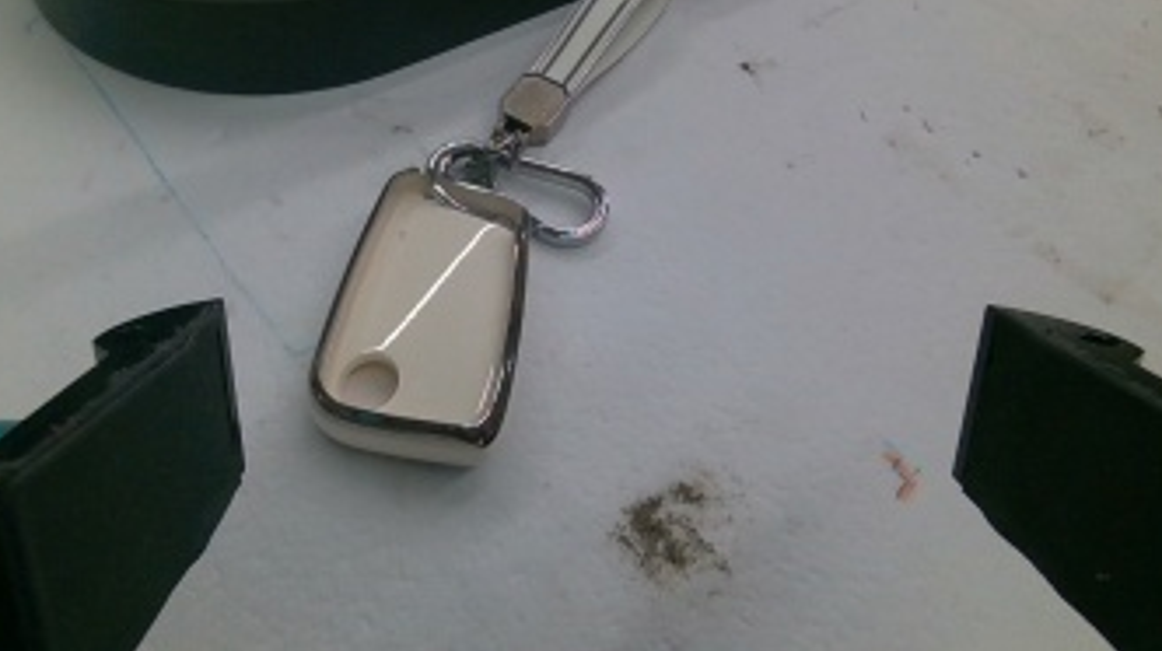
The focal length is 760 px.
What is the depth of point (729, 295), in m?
0.189
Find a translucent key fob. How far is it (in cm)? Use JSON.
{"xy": [414, 355], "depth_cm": 15.3}
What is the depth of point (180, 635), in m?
0.132
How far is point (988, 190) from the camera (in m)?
0.223
